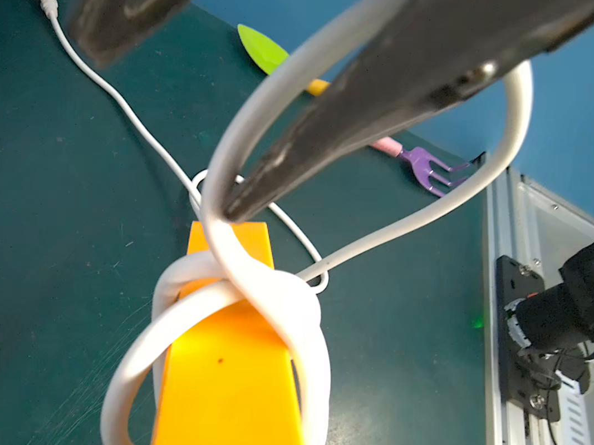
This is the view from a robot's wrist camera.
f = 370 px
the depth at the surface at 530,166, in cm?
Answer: 68.9 cm, roughly.
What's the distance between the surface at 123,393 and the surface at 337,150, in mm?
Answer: roughly 79 mm
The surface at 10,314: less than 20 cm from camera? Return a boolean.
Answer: false
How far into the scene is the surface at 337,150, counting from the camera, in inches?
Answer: 3.2 in or so.
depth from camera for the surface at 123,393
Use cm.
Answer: Around 9.1 cm.
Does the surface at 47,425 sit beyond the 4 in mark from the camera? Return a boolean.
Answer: true
